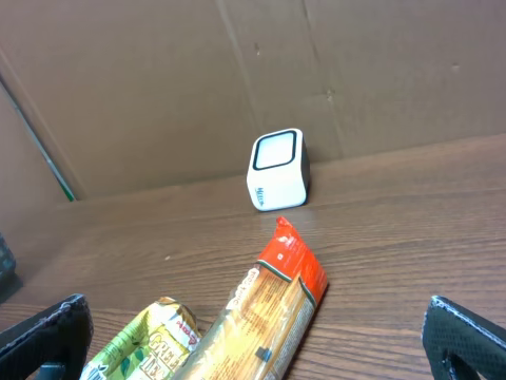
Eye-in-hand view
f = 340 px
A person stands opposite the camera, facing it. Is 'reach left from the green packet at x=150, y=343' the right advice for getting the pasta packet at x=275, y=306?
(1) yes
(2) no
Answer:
(1)
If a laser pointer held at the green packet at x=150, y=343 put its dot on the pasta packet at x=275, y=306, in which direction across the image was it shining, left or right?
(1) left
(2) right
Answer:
(2)
